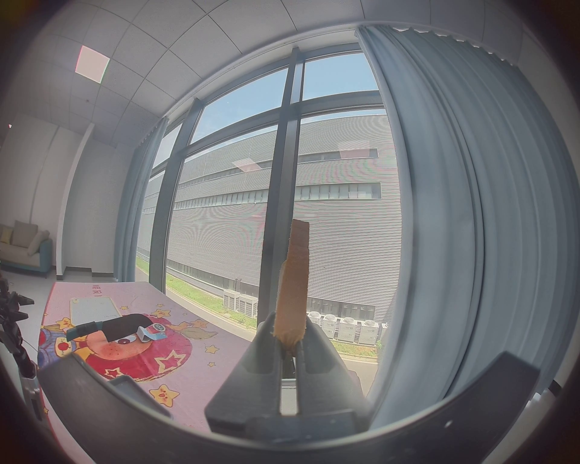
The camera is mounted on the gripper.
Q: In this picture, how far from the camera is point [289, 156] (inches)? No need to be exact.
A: 32 in
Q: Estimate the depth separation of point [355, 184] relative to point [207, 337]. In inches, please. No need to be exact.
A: 11 in
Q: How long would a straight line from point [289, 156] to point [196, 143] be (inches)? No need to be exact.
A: 46 in
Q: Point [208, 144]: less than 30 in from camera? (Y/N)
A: N
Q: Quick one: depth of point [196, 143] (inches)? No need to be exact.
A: 52 in
